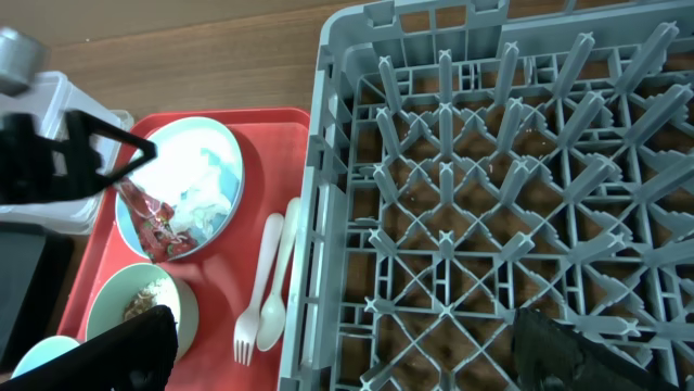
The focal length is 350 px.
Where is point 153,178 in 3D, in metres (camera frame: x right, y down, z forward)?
(-0.248, -0.021, 0.456)

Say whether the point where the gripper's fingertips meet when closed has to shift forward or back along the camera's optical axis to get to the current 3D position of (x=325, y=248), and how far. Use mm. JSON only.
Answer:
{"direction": "forward", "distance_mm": 210}

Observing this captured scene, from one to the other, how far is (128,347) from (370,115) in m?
0.341

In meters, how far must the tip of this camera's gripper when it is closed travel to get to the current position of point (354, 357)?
0.254

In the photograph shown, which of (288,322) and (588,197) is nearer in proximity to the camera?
(288,322)

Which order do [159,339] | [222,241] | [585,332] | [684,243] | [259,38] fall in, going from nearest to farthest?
[159,339] → [684,243] → [585,332] → [222,241] → [259,38]

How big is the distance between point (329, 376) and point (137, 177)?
0.348 metres

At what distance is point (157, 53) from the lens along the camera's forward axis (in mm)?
548

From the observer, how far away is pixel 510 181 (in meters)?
0.297

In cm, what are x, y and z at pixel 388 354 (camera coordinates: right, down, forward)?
(4.0, 14.3, 31.4)

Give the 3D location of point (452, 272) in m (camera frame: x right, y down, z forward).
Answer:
(0.099, 0.070, 0.318)

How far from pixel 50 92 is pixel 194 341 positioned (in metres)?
0.374

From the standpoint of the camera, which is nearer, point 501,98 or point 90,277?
point 501,98

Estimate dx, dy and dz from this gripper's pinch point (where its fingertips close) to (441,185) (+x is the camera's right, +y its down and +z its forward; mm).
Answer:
(86, -43, 212)

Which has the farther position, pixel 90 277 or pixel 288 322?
pixel 90 277

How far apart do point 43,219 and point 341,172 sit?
15.89 inches

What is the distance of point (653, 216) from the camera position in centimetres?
28.7

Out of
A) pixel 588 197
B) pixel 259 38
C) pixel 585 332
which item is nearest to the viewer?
pixel 585 332

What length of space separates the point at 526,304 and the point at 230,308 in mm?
287

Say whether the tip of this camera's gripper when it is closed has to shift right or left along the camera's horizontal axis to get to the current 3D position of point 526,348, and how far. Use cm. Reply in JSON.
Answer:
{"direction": "right", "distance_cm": 4.6}

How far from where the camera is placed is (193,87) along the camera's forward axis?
0.502m

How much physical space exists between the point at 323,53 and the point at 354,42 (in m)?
0.048

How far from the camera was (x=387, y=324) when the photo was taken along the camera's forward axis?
1.053 feet

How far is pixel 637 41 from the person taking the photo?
0.325m

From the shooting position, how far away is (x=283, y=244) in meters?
0.373

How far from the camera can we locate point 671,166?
26.0 cm

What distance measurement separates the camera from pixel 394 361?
1.005 ft
